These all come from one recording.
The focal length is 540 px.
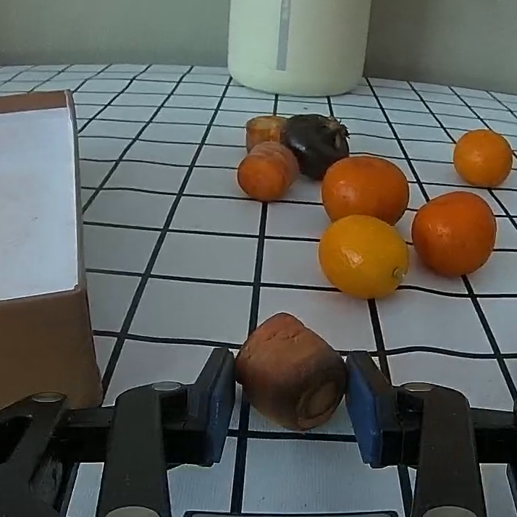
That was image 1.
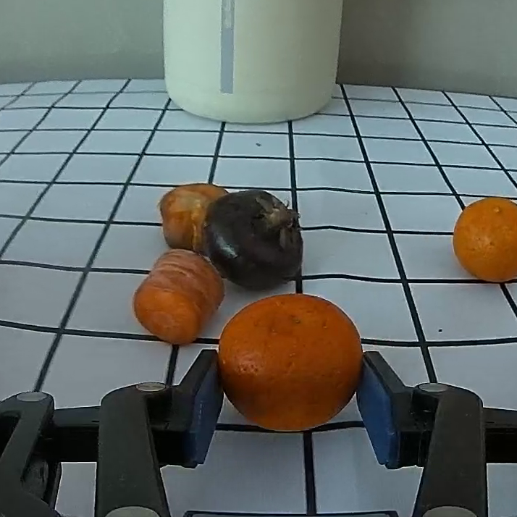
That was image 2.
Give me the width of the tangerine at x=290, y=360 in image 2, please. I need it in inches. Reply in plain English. The width of the tangerine at x=290, y=360 in image 2 is 1.4 inches.
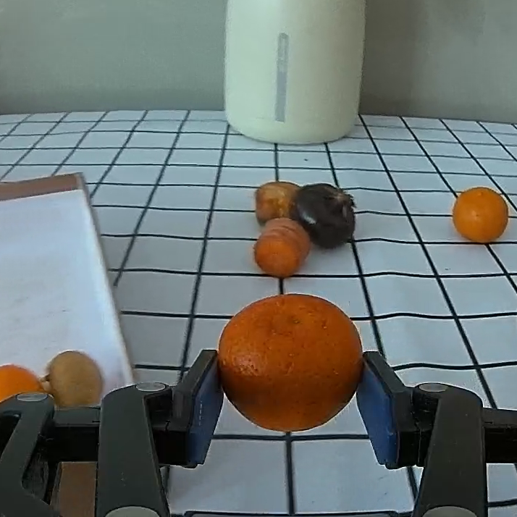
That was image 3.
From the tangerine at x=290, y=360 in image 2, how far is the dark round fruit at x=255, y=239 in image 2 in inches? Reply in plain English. The tangerine at x=290, y=360 in image 2 and the dark round fruit at x=255, y=239 in image 2 are 3.4 inches apart.
